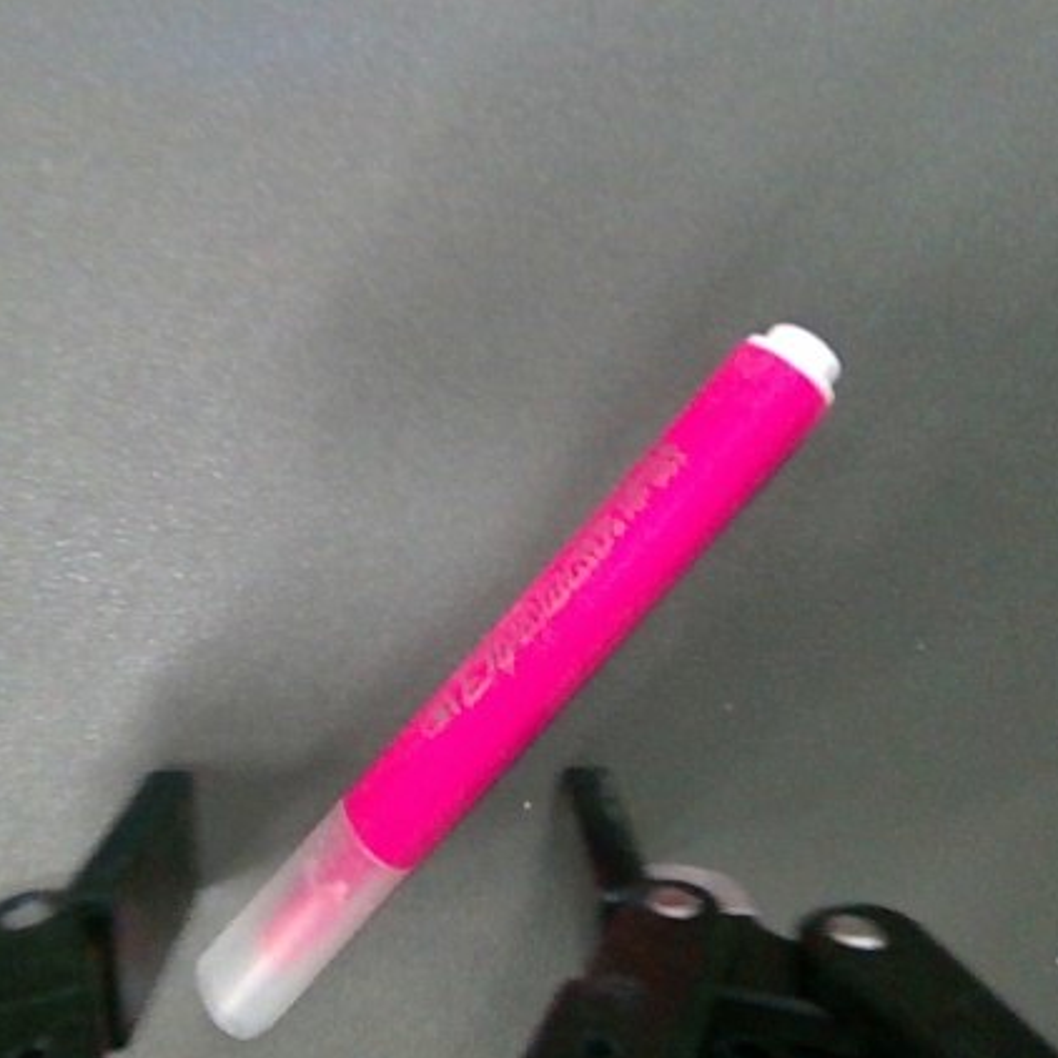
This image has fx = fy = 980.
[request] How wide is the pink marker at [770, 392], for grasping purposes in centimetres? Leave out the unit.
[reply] 1.6
